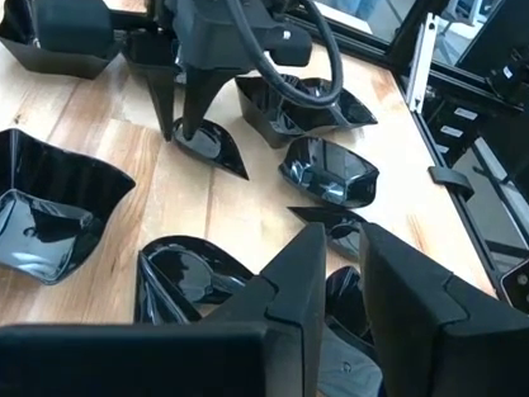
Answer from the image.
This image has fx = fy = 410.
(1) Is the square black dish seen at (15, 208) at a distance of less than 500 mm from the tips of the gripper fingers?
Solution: Yes
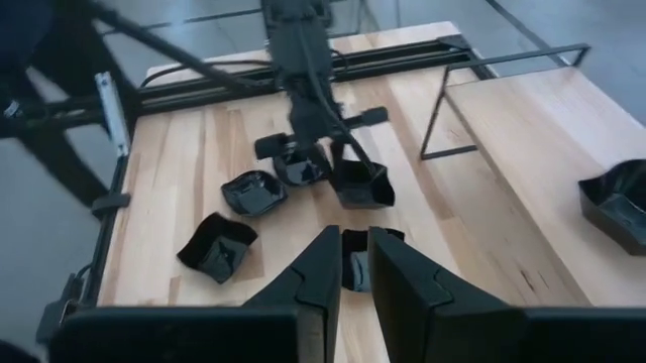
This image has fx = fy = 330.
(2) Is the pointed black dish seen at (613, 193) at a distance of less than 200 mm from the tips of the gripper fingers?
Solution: No
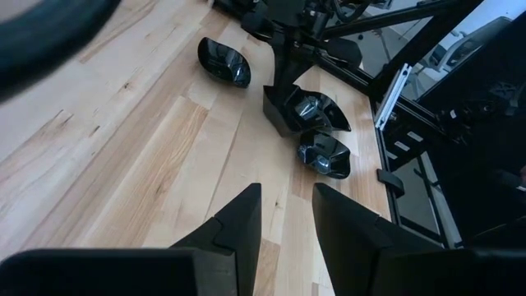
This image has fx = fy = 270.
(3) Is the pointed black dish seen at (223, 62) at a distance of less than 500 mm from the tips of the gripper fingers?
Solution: Yes
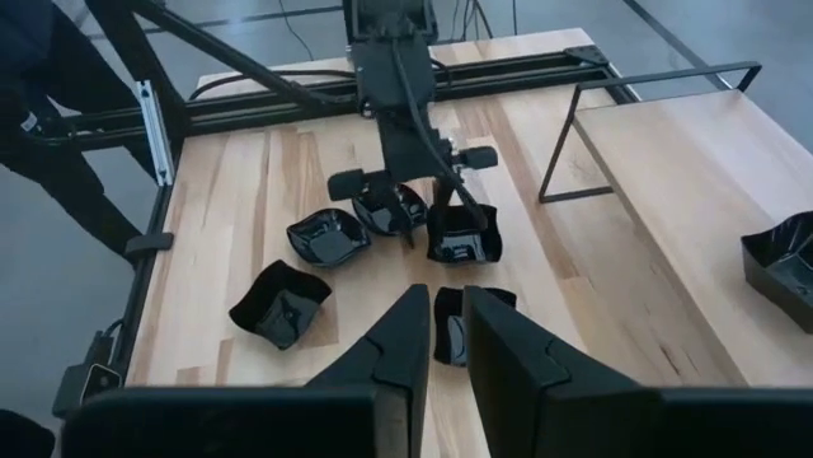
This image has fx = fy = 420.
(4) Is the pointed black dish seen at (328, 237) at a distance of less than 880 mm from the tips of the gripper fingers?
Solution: Yes
